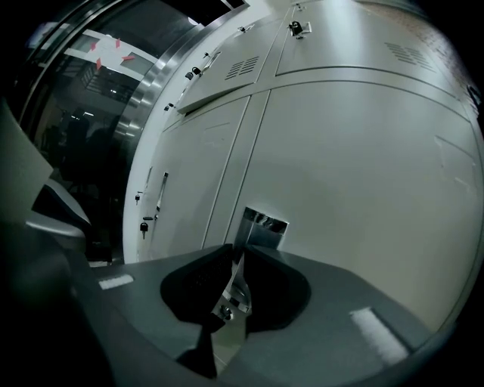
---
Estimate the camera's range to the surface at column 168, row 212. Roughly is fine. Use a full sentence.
The surface at column 168, row 212 appears at a camera distance of 22 centimetres.
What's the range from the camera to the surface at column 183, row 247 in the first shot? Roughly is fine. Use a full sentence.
As far as I can tell, the surface at column 183, row 247 in the first shot is 17 centimetres from the camera.
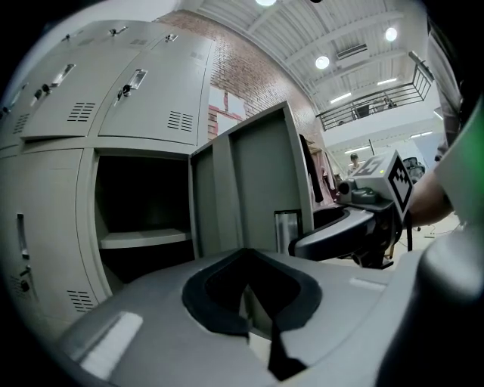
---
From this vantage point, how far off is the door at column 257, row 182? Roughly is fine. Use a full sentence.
The distance between the camera and the door at column 257, row 182 comes out to 18 centimetres.
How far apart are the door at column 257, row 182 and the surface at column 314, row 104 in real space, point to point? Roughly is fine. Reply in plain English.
Straight-line distance, the door at column 257, row 182 to the surface at column 314, row 104: 557 centimetres.
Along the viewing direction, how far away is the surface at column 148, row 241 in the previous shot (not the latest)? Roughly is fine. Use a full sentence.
The z-distance from the camera to the surface at column 148, row 241 in the previous shot (not the latest) is 31 centimetres.
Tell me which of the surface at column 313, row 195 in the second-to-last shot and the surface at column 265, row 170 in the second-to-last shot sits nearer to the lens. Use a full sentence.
The surface at column 313, row 195 in the second-to-last shot and the surface at column 265, row 170 in the second-to-last shot differ in depth, and the closer of them is the surface at column 313, row 195 in the second-to-last shot.
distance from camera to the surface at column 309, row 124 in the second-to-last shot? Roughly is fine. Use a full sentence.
Relative to the camera, the surface at column 309, row 124 in the second-to-last shot sits at a depth of 9 centimetres.
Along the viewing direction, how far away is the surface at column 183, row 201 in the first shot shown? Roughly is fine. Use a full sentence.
The depth of the surface at column 183, row 201 in the first shot shown is 19 centimetres.
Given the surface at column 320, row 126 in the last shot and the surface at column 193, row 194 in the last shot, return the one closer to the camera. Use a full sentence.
Weighing the surface at column 320, row 126 in the last shot against the surface at column 193, row 194 in the last shot for camera distance, the nearer is the surface at column 193, row 194 in the last shot.
